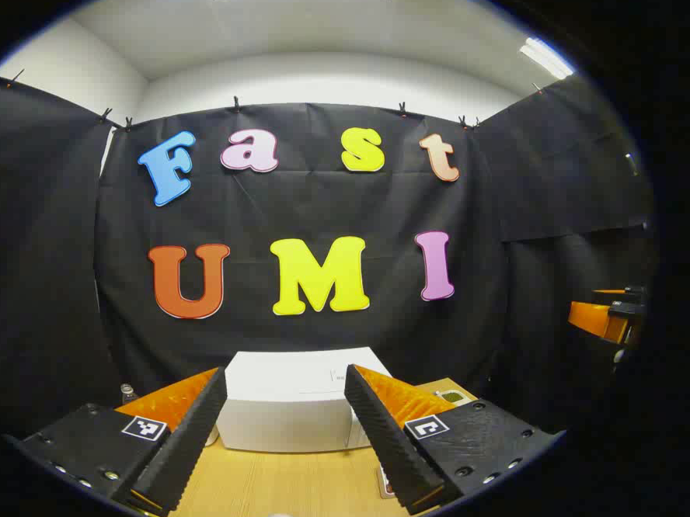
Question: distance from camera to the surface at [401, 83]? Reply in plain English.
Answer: The surface at [401, 83] sits about 99.1 centimeters away.

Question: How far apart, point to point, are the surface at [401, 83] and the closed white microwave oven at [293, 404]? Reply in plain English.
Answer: 154.8 centimeters or so.

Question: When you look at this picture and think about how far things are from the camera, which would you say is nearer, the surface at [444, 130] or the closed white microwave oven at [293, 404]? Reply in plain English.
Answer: It's the closed white microwave oven at [293, 404].

